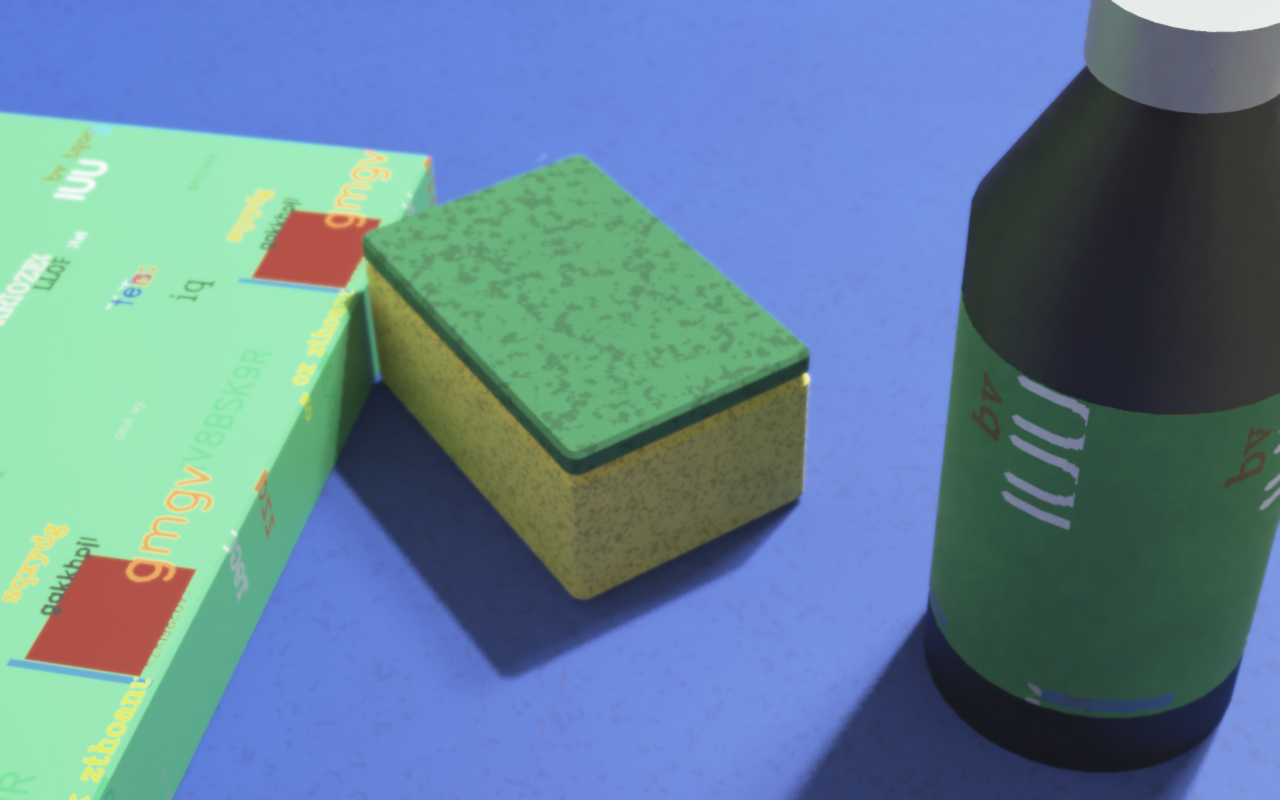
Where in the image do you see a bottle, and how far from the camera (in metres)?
(1117, 398), 0.294 metres

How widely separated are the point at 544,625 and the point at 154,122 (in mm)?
214

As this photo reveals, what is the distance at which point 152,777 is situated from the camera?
33.7cm

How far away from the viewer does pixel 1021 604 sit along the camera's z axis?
1.081 feet

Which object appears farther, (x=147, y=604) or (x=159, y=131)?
(x=159, y=131)

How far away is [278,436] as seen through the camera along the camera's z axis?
38.2 cm

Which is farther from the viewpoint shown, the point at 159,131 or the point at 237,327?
the point at 159,131

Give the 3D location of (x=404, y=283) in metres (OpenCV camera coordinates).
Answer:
(-0.048, -0.024, 0.398)

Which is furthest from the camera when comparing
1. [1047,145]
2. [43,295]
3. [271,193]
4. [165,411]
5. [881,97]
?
[881,97]

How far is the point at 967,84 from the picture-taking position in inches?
20.70

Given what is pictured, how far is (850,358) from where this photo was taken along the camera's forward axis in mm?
439

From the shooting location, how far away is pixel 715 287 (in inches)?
15.50

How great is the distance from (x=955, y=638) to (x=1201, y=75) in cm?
11.9

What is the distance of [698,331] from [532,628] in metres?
0.07

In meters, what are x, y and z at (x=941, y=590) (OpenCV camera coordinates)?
(0.054, 0.034, 0.351)

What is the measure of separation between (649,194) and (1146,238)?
0.720 ft

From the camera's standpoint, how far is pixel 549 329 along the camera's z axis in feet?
1.26

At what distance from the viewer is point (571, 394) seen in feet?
1.21
